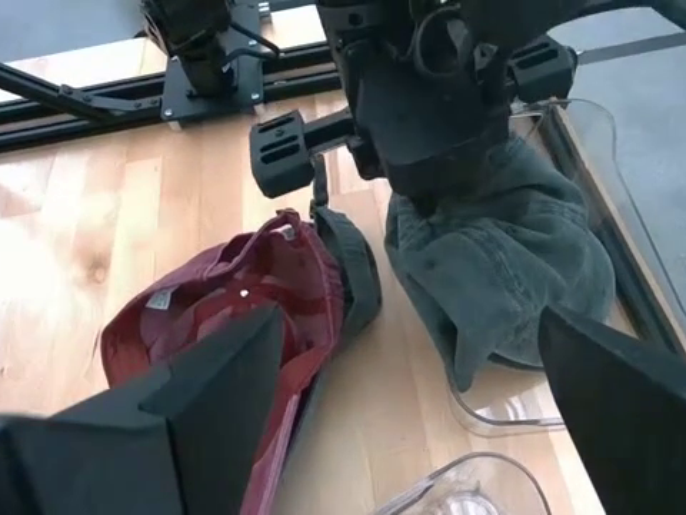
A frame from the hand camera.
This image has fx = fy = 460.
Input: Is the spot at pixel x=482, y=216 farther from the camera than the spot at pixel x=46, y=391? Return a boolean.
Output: False
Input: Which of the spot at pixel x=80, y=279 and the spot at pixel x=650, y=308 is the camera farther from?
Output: The spot at pixel x=80, y=279
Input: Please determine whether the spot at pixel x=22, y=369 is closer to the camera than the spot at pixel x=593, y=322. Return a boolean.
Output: False
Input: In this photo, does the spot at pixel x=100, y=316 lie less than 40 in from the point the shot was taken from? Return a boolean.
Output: True
